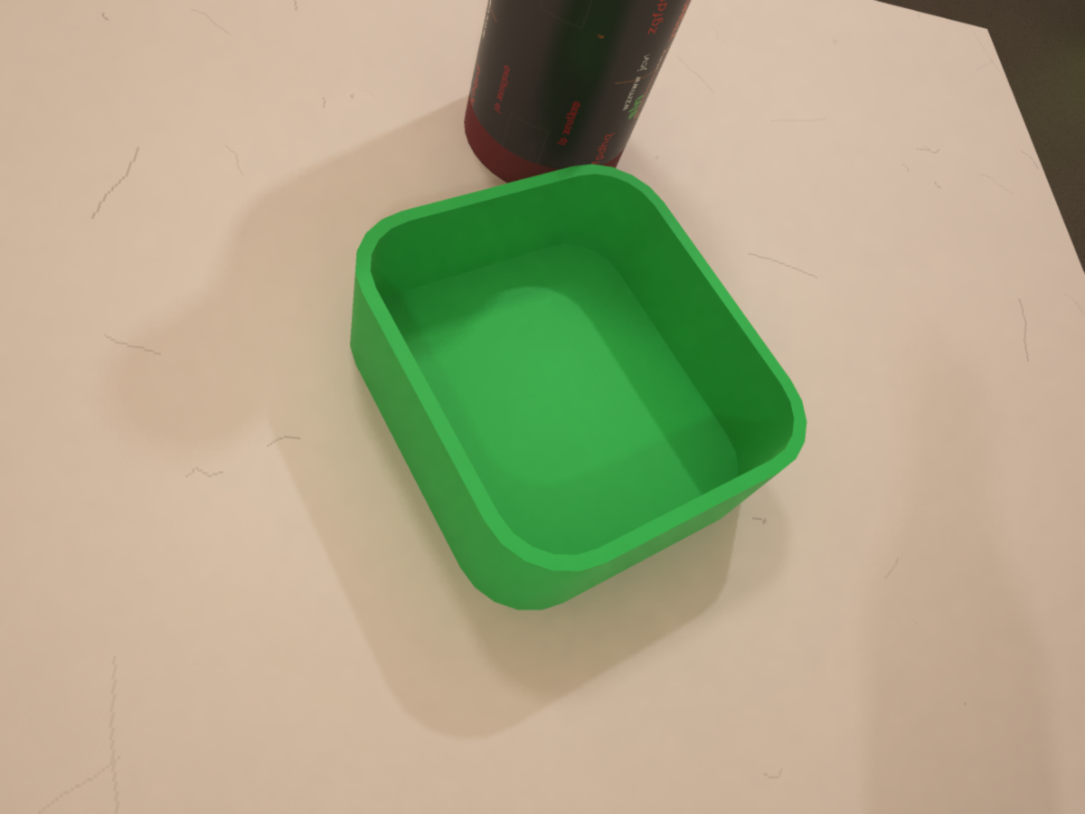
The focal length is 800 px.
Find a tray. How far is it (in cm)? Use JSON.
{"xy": [565, 379], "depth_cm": 26.9}
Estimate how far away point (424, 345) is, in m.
0.262
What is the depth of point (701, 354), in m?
0.272
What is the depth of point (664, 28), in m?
0.254
